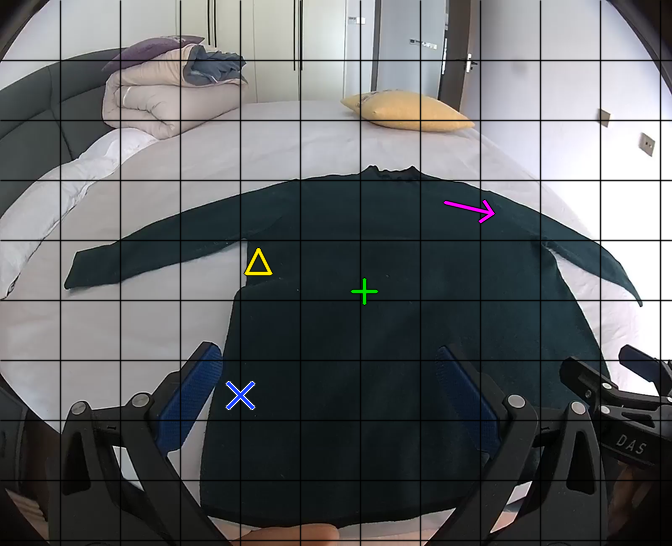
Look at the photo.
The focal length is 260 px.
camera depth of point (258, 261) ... 36.2 cm.
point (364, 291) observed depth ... 31.9 cm.
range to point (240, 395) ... 22.6 cm.
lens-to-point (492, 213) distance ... 44.6 cm.
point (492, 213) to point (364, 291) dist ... 34.9 cm.
